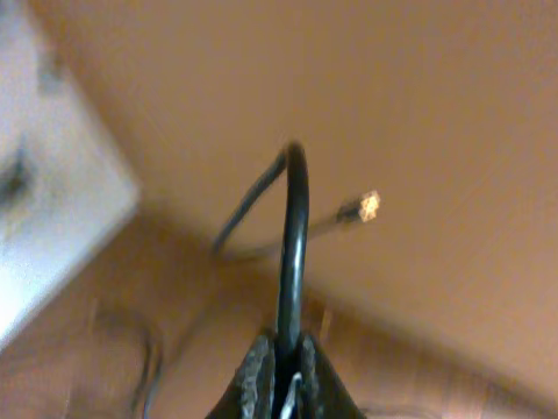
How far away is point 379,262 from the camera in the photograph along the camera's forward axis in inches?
19.26

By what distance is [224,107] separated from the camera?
43.4 centimetres

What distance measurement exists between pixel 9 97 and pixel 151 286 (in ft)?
1.214

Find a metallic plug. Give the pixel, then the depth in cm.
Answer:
(367, 207), 42.3 cm

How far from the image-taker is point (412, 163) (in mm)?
342

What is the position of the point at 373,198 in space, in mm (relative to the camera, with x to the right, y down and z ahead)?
(103, -12, 405)

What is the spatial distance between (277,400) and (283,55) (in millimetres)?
310

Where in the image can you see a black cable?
(293, 246)

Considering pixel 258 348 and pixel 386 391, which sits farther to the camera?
pixel 386 391

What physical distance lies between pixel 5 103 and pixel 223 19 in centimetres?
35.0

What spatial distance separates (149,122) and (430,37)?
0.420 metres

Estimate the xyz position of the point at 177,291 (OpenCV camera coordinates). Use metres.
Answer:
(-0.183, 0.148, 0.688)

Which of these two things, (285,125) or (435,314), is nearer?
(285,125)

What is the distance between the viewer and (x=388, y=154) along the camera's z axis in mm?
350

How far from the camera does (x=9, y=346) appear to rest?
0.643 meters

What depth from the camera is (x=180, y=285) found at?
69.5 centimetres

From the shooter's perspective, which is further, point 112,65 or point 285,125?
point 112,65

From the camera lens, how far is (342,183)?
1.363 feet

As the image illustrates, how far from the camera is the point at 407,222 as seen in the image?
40.3cm
